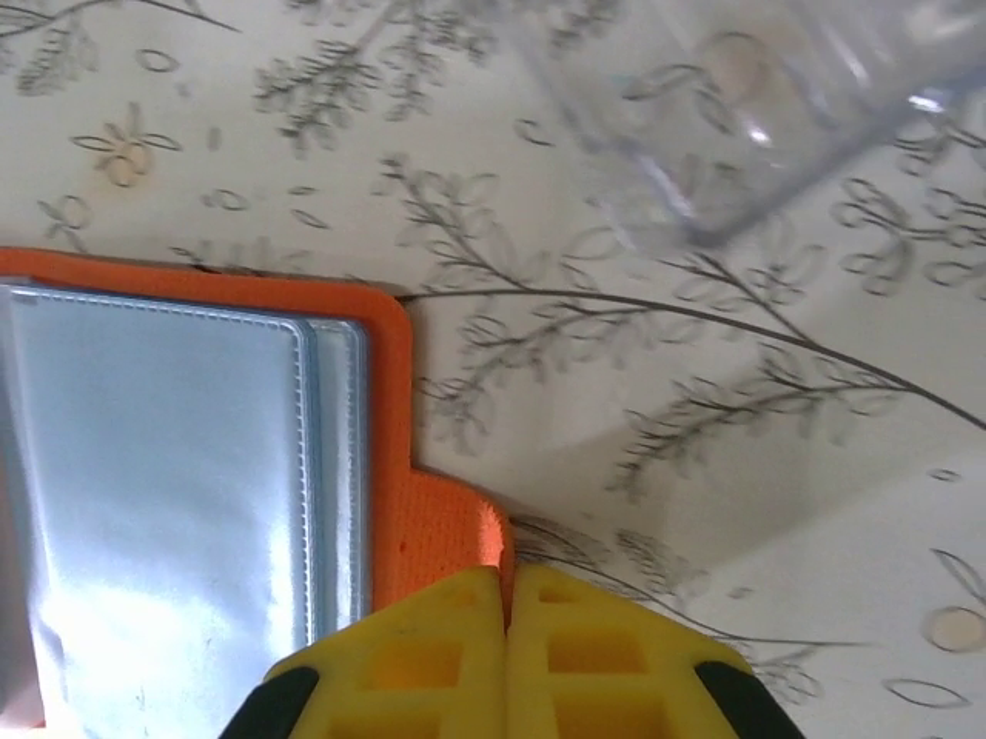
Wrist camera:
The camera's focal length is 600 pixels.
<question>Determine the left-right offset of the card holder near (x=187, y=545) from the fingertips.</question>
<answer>From here, 5.8 centimeters left.</answer>
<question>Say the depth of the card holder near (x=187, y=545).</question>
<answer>It's about 11.0 centimeters away.</answer>
